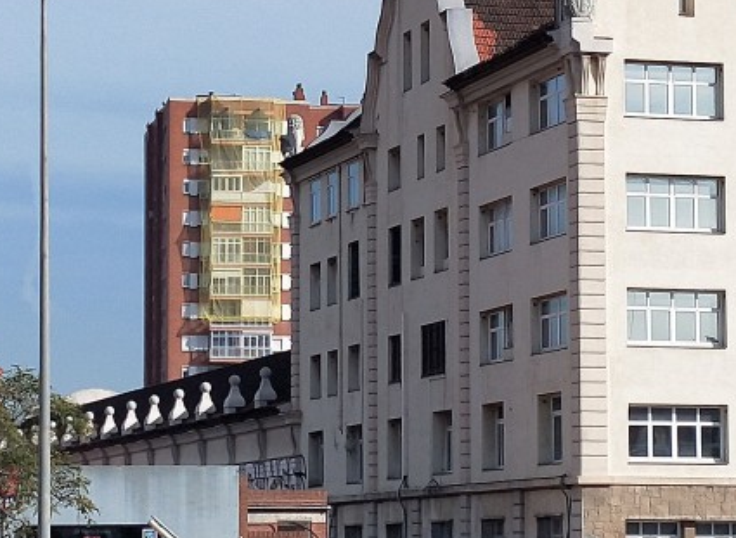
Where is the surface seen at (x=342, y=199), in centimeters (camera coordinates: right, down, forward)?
(-88, -236, 7698)

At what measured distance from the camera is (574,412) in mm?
58076

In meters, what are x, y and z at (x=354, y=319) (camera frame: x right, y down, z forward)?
(-0.46, 1.66, 74.71)

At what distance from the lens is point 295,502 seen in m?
62.2

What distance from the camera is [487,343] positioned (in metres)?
64.6

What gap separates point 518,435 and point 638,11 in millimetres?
11990

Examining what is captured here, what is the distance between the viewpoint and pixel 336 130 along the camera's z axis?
263 feet

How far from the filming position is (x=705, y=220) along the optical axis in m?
59.5

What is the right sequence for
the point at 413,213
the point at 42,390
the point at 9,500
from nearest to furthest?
the point at 42,390 < the point at 9,500 < the point at 413,213

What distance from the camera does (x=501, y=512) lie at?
62.5 m

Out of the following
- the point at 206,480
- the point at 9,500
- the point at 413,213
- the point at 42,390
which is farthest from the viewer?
the point at 413,213

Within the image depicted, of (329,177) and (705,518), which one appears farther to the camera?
(329,177)

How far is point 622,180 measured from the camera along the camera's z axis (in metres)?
58.9

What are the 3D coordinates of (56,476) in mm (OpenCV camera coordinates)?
(-6410, 4280, 46732)

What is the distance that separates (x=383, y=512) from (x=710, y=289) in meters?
16.3

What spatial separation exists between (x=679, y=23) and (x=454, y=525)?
16.1 metres

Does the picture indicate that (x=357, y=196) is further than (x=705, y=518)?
Yes

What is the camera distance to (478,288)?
64.7 m

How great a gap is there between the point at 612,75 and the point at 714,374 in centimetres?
831

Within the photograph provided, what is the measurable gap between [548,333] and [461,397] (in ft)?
17.1

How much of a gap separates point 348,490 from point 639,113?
20137 millimetres

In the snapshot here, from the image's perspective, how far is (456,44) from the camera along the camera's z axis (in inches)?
2640

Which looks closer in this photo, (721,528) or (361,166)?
(721,528)
